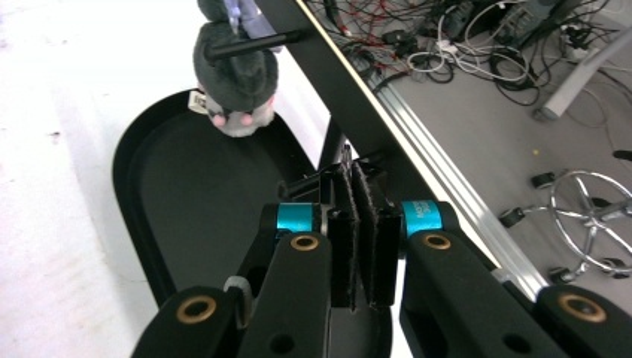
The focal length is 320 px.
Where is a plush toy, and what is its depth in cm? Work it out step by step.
Pixel: (237, 79)
Endpoints: (196, 68), (277, 68)
Apparent size = 277 - 196 = 81 px
Physical size ~ 5.4 cm
Distance = focal length * physical size / apparent size = 320 * 5.4 / 81 = 21.3 cm
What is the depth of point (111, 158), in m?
0.29
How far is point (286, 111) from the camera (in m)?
0.34
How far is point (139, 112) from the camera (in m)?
0.32
